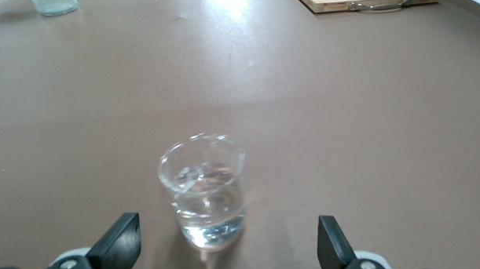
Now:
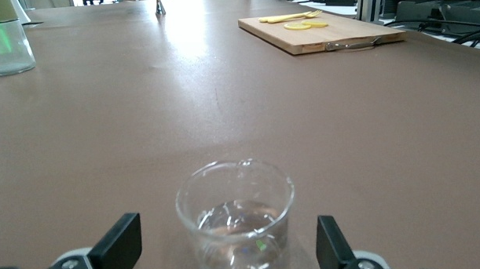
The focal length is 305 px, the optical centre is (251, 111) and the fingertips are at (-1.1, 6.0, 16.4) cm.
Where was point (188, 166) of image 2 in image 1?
[193, 122]
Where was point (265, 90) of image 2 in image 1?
[277, 52]
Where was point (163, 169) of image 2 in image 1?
[172, 122]
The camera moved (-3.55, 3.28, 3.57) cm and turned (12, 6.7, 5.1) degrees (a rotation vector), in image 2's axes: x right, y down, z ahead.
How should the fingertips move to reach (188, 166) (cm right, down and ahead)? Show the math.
Match in image 1: (193, 122)
Lens distortion: small
Corrected for the turn = (193, 122) rotated by (-12, -6.7, -5.1) degrees = (157, 196)
Shift in x = 157 − 188 = -31 px
Pixels from centre = 157 − 251 = -94 px
Depth = (focal length × move right − pixels from centre × move ahead) ÷ shift = (305 × (-3.55) − (-94) × 3.57) ÷ (-31) = (-1082.75 − (-335.58)) ÷ (-31) = -747.17 ÷ (-31) = 24.1 cm
Right of the camera = (x − centre x) × depth ÷ focal length = (188 − 251) × 24.1 ÷ 305 = -5.0 cm
Down from the camera = (y − centre y) × depth ÷ focal length = (166 − 111) × 24.1 ÷ 305 = 4.3 cm
From the fingertips = (right, down, depth) − fingertips = (-5.0, 4.3, 24.1) − (-1.1, 6.0, 16.4) = (-3.9, -1.7, 7.7) cm
Between the fingers? no
